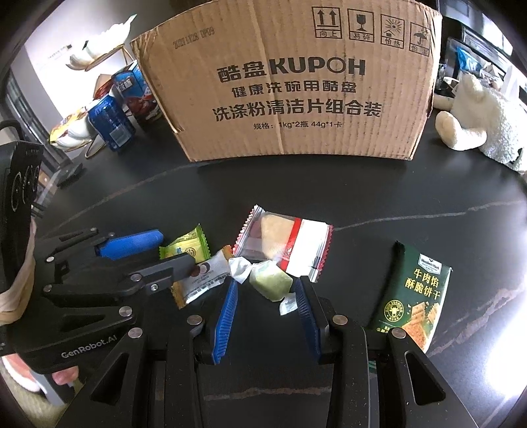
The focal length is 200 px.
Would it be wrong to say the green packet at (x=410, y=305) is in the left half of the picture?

yes

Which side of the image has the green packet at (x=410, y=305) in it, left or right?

right

